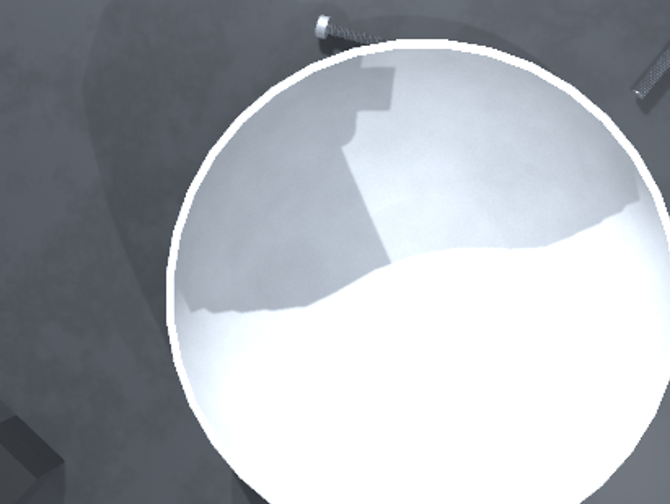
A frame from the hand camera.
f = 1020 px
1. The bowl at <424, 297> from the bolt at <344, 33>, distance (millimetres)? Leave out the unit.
120
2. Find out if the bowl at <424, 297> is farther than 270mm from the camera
Yep
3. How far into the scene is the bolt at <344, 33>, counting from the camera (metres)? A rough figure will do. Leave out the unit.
0.45
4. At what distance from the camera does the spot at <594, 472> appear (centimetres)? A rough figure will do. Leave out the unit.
38
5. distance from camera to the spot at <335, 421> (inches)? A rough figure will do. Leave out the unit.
17
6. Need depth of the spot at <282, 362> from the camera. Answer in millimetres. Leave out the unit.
443
